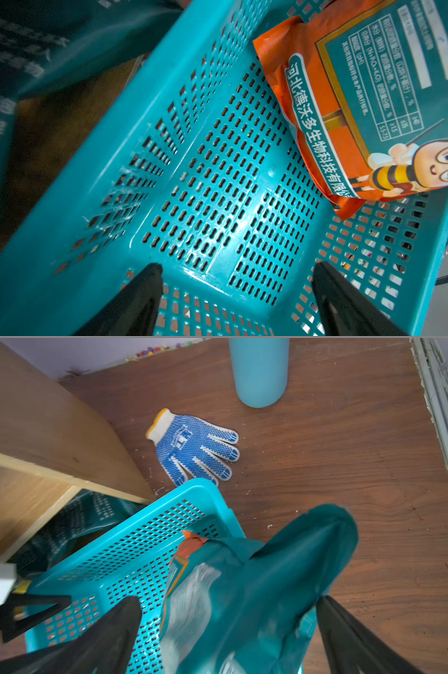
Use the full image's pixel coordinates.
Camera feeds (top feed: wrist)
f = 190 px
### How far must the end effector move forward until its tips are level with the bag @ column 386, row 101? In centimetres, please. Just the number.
7.3

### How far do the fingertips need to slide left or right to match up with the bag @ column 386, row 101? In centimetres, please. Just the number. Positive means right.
10.5

